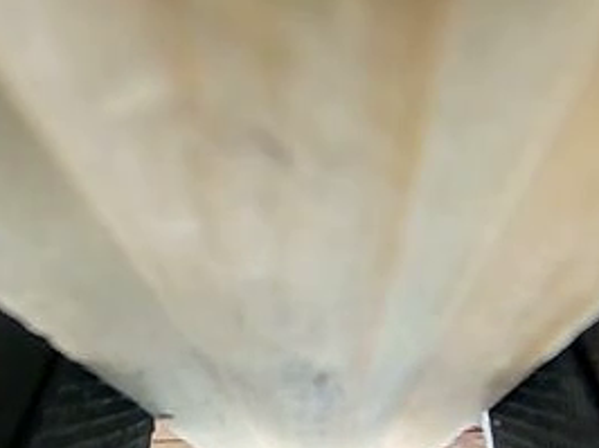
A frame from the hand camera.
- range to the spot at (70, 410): 2.6 inches.
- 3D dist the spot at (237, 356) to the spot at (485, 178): 1.2 inches.
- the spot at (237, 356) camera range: 2.5 inches.
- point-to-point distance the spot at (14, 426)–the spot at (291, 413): 1.0 inches.
